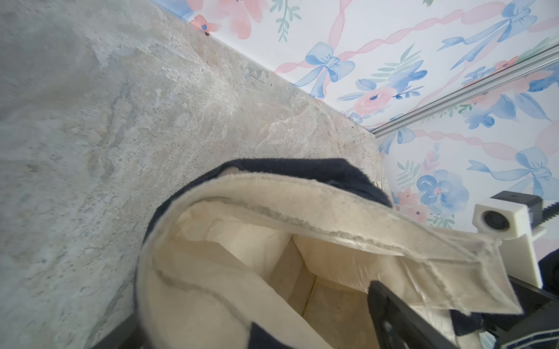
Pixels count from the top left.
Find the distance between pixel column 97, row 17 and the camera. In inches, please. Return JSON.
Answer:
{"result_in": 7.7}
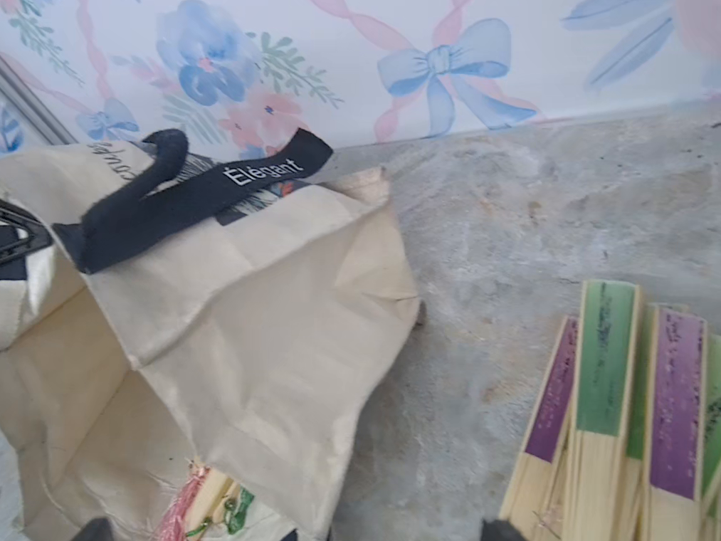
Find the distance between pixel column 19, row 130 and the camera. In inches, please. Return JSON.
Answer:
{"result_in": 32.1}
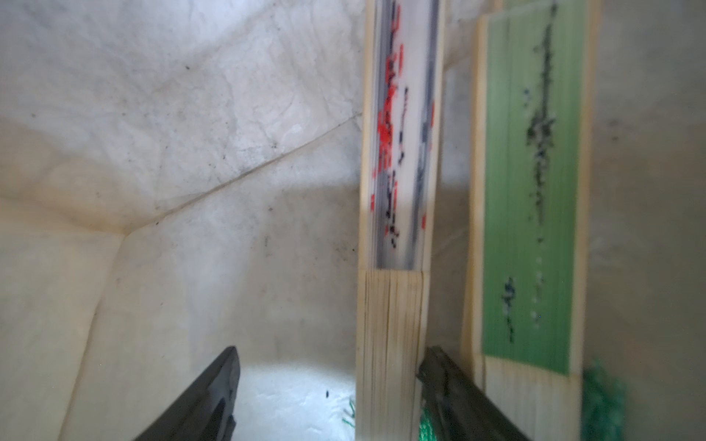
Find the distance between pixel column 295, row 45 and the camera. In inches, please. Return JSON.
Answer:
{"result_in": 4.3}
